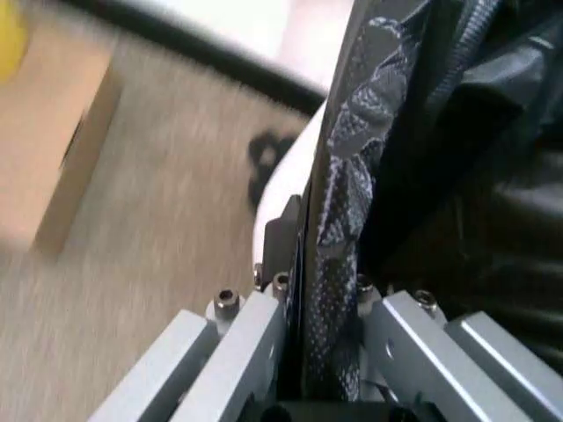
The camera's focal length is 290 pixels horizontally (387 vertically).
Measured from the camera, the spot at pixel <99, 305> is 31 centimetres away.
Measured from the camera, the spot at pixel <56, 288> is 29 centimetres away.
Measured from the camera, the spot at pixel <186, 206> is 37 centimetres away.
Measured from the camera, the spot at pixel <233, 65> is 46 centimetres away.
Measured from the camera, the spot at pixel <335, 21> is 39 centimetres away.
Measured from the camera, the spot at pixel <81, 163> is 32 centimetres away.
